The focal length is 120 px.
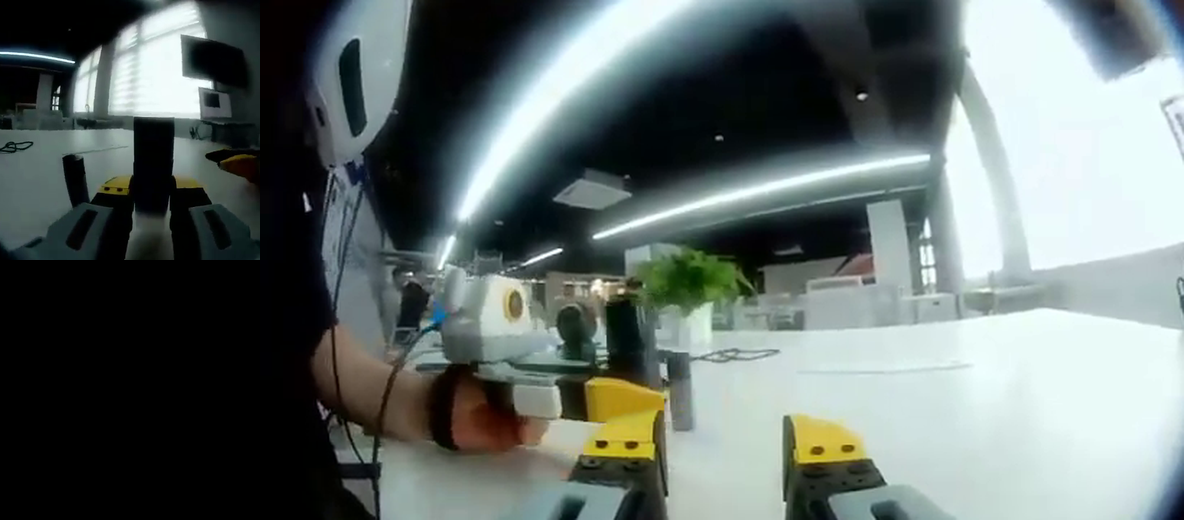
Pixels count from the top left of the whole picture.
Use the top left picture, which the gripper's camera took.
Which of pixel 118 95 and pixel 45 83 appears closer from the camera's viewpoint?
pixel 118 95

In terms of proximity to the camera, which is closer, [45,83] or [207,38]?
[207,38]

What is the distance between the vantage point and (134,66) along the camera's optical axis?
174.8cm

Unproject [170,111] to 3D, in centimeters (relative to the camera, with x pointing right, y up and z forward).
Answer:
(46.2, 22.0, 137.3)

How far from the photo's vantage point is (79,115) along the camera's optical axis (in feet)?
11.012

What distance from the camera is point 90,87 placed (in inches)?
113.08

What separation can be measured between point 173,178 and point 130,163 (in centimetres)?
27.9

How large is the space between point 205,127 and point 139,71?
1277mm

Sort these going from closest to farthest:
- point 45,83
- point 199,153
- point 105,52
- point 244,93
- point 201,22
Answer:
point 199,153, point 244,93, point 201,22, point 105,52, point 45,83

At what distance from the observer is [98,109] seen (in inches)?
101.64

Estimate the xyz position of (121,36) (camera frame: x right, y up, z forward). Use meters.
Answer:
(-0.240, 1.877, 1.998)

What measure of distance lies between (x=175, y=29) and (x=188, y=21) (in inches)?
9.17

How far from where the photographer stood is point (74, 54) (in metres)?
3.290

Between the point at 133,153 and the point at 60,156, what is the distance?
0.276 m

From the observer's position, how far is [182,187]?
9.1 centimetres

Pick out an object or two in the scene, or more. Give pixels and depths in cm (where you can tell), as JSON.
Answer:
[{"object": "slim dark cylinder", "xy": [75, 177], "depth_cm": 13.6}, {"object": "white table", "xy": [19, 179]}, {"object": "dark screen", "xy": [213, 59], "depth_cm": 67.1}, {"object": "cosmetic bottle", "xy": [153, 162], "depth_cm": 9.6}]

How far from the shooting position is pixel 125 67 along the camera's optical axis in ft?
6.292

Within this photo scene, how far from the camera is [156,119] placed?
96 millimetres
